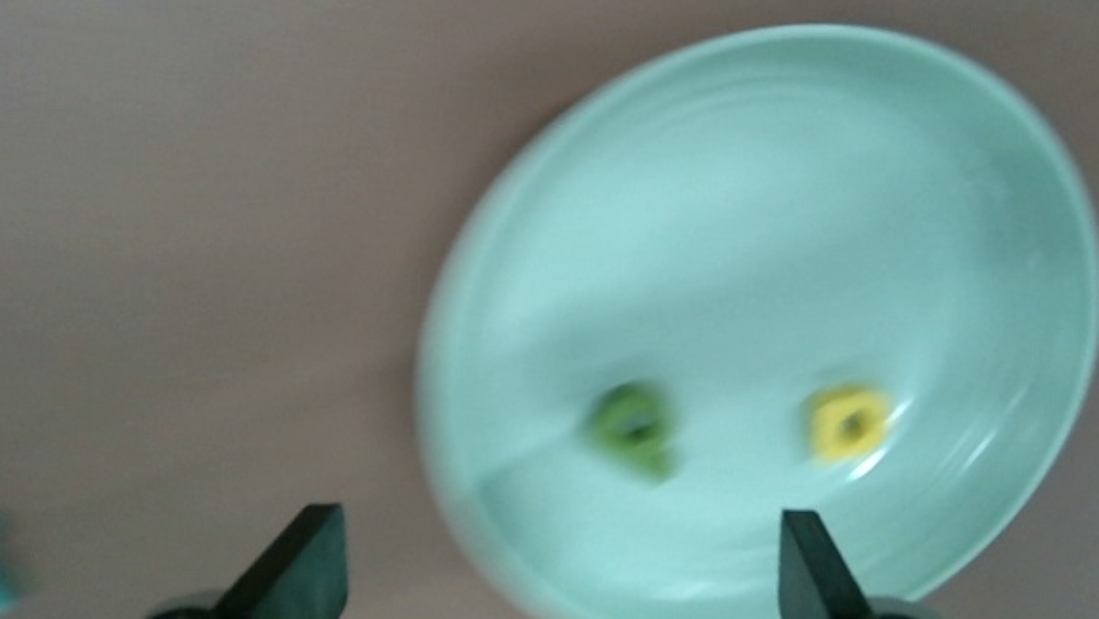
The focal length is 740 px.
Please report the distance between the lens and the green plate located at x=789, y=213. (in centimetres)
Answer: 21.7 centimetres
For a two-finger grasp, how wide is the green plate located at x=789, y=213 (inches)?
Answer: 8.3 inches
